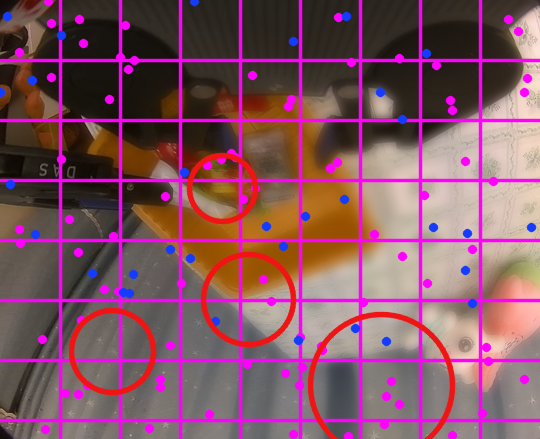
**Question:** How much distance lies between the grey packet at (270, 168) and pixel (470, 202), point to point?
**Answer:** 26.6 centimetres

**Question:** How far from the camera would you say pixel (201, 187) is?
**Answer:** 28.3 centimetres

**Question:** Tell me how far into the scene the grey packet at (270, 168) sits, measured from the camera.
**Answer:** 25.4 centimetres

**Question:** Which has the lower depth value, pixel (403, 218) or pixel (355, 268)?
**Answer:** pixel (403, 218)

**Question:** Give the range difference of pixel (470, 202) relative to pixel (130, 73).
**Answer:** 21.7 centimetres

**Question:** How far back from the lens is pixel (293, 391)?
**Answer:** 58.8 centimetres

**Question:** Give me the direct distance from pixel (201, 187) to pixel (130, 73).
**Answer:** 24.2 centimetres

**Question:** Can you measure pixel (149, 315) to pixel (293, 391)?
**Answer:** 68.0 centimetres

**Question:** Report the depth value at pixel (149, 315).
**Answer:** 92.4 centimetres

